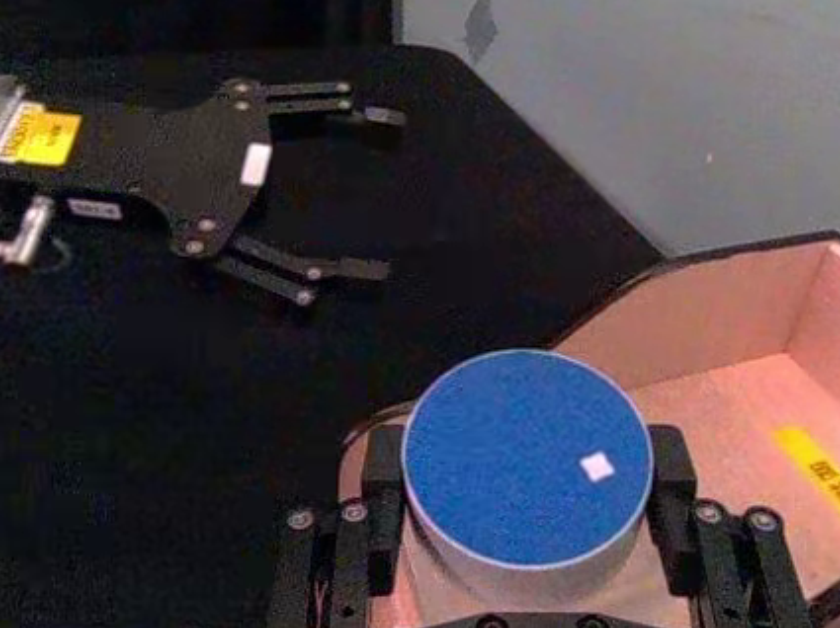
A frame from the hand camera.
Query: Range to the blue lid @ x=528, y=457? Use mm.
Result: The blue lid @ x=528, y=457 sits about 145 mm away.
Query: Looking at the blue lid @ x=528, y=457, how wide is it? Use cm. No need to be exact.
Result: Looks like 5 cm.
